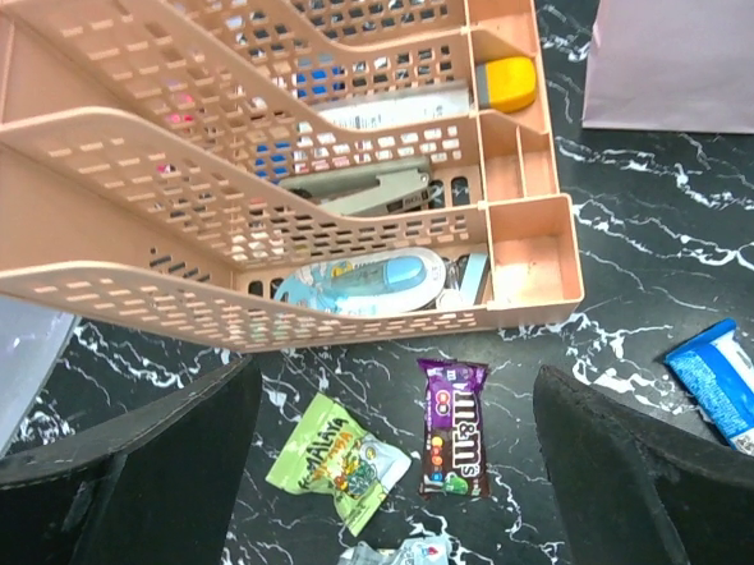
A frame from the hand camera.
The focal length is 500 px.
1. How far are the tips of the gripper jaws from the green packet at 335,460, in mm? Answer in JSON.
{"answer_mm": 313}
2. is the gripper right of the purple packet at 453,427
Answer in JSON.
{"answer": false}
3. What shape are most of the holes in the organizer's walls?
Most of the holes are small rounded rectangles or slots.
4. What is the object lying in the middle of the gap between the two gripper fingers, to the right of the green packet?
A purple and brown M&M's packet
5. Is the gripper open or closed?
Open
